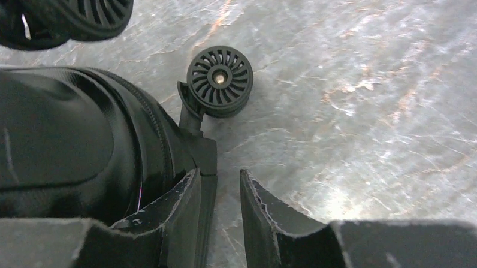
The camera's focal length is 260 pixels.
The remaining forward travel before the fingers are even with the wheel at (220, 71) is 9.6 centimetres.
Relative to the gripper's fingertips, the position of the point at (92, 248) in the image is lower.
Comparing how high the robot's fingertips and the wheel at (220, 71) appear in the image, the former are lower.
